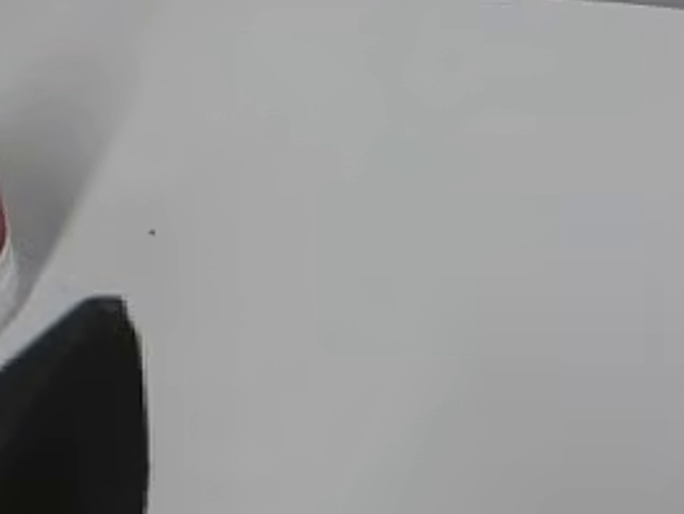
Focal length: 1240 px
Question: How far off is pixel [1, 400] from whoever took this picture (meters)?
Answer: 0.102

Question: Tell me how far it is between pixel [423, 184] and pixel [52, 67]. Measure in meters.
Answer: 0.206

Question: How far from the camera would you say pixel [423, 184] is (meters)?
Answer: 0.577

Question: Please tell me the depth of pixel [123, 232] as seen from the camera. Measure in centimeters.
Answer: 55.8

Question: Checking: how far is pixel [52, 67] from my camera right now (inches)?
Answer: 25.4

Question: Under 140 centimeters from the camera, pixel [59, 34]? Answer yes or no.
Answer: yes

